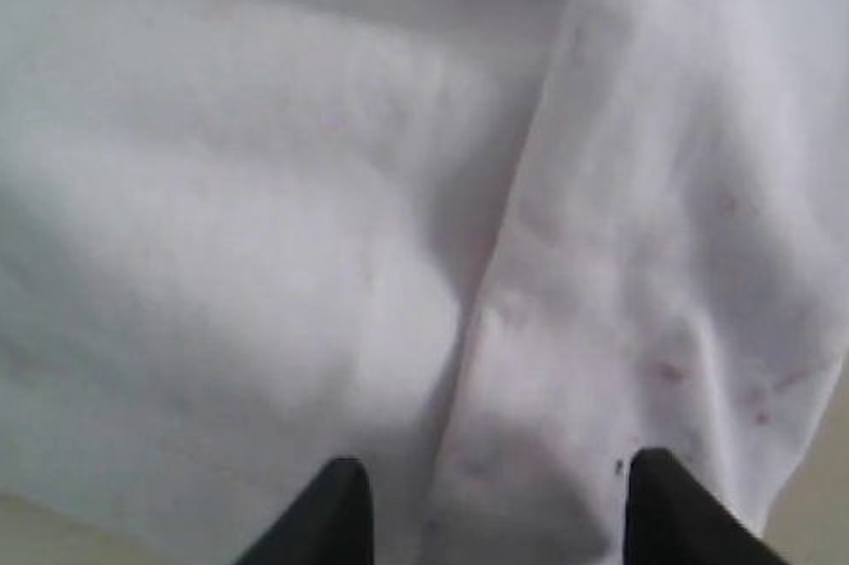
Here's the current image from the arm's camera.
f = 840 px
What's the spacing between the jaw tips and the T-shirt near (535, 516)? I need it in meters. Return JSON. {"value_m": 0.025}
